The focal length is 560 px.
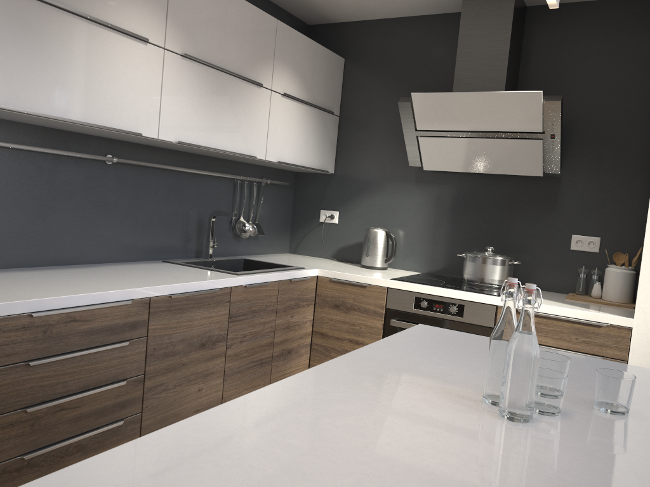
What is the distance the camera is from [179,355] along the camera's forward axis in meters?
2.38

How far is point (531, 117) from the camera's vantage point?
9.86 ft

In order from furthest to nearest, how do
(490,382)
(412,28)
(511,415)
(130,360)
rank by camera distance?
(412,28) → (130,360) → (490,382) → (511,415)

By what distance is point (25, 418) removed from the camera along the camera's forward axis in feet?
5.89

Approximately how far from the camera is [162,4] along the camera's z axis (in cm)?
244

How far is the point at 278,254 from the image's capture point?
3978 mm

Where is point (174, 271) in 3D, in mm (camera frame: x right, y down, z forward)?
(-711, 134, 2668)

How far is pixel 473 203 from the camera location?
348 cm

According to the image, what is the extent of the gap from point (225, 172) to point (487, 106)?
5.13ft

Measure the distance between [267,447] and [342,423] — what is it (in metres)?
0.17

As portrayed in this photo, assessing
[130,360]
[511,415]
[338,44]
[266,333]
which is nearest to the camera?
[511,415]

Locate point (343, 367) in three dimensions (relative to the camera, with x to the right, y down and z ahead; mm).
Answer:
(45, 297, 1346)

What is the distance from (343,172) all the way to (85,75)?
6.72ft

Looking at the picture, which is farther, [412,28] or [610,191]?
[412,28]

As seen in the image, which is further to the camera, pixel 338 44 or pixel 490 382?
pixel 338 44

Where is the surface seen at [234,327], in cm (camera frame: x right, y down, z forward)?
(-43, 40, 269)

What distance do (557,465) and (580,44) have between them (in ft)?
9.53

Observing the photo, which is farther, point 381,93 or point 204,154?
point 381,93

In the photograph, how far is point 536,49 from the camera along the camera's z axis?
3283 millimetres

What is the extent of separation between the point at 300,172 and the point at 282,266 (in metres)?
1.02

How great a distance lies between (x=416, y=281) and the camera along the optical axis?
10.2 feet

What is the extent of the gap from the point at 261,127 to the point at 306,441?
2467 millimetres

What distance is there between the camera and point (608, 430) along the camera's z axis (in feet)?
3.56
